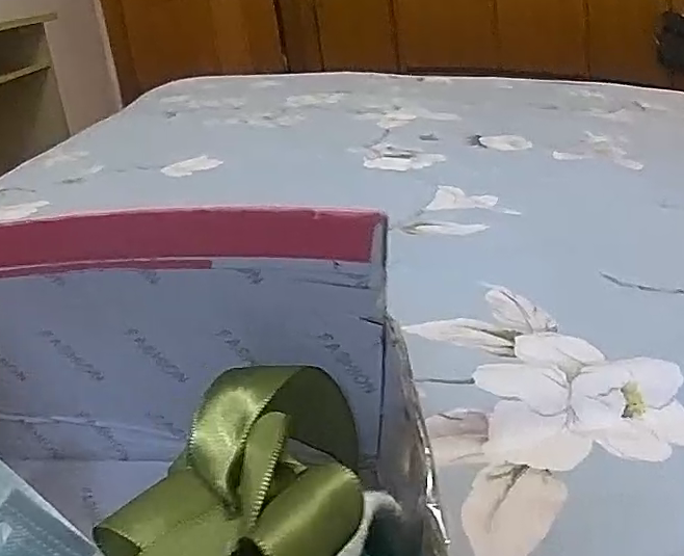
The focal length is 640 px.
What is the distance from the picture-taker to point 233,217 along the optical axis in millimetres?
147

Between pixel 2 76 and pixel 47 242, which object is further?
pixel 2 76

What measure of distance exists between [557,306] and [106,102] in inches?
127.70

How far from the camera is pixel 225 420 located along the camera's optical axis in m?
0.132

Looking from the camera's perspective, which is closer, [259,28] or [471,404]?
[471,404]

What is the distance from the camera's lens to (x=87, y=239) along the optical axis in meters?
0.152

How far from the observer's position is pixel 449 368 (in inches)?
9.68

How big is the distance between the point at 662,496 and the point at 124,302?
17.5 centimetres

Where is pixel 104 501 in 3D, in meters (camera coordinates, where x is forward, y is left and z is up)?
(0.179, 0.073, -0.068)

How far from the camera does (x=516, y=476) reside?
0.190 m

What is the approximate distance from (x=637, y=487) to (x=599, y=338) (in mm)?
98

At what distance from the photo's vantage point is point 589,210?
0.445 meters

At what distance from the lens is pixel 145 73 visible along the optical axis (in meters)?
3.210

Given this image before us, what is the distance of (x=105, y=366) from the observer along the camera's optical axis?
175 mm

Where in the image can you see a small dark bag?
[680, 40]

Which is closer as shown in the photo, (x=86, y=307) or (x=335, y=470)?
(x=335, y=470)

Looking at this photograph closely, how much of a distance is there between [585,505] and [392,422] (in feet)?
0.237

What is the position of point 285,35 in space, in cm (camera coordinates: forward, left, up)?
(303.8, 21.6, 121.5)
